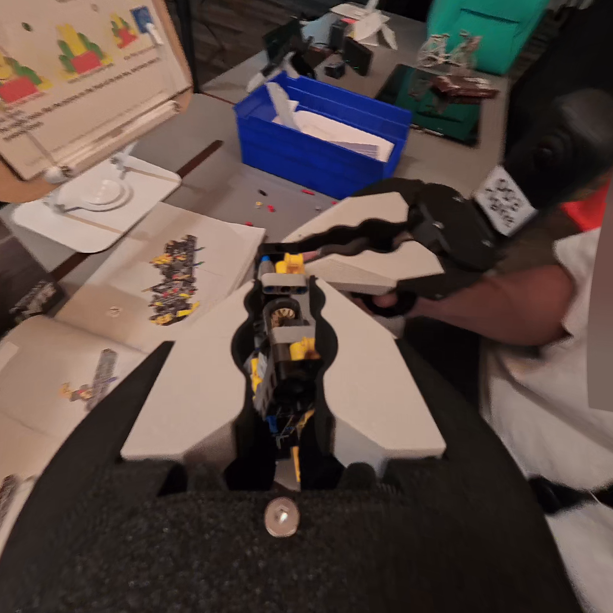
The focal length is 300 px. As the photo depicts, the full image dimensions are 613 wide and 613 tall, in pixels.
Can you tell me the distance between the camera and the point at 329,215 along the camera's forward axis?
0.589 ft

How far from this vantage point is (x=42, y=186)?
1.030ft

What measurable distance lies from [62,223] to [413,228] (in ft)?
1.655

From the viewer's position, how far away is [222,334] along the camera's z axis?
9.4 centimetres

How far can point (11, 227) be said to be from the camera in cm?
42.2

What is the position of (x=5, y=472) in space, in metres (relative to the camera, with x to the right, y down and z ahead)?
(-0.285, 0.157, 0.267)

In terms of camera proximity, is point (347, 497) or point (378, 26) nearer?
point (347, 497)

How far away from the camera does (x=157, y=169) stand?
54.2cm

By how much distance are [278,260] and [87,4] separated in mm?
418

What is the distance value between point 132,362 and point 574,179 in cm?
39.8

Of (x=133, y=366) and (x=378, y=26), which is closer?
(x=133, y=366)

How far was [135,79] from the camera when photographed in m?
0.377

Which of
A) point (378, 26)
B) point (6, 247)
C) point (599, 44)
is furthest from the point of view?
point (378, 26)

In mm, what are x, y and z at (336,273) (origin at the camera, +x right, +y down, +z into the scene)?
(16, -18, 168)

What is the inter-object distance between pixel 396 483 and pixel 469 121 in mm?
1060

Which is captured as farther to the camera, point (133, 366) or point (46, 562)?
point (133, 366)

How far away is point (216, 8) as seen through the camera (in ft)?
10.076

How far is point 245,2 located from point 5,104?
4.409 m

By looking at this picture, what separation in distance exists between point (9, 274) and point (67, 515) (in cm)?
37.8

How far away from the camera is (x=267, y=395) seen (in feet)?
0.456

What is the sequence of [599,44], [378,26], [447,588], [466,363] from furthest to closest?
[378,26] → [599,44] → [466,363] → [447,588]

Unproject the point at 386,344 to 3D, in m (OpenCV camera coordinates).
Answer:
(0.024, 0.012, 0.094)

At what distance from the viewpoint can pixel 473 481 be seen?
60 mm
